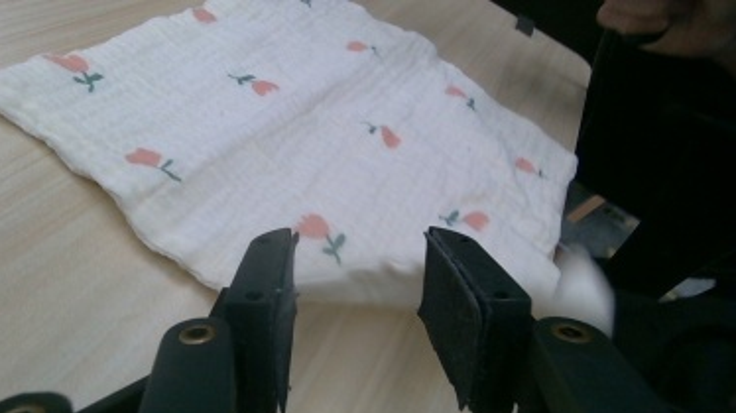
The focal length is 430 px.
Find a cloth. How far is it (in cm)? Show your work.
Location: (262, 115)
Edges: (21, 128), (573, 168)
Apparent size = sqrt((573 - 21)^2 + (168 - 128)^2) = 553 px
Real size: about 32.9 cm
Distance = focal length * real size / apparent size = 430 * 32.9 / 553 = 25.6 cm
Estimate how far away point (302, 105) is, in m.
0.250
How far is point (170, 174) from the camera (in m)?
0.194
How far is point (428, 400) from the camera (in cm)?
17.2
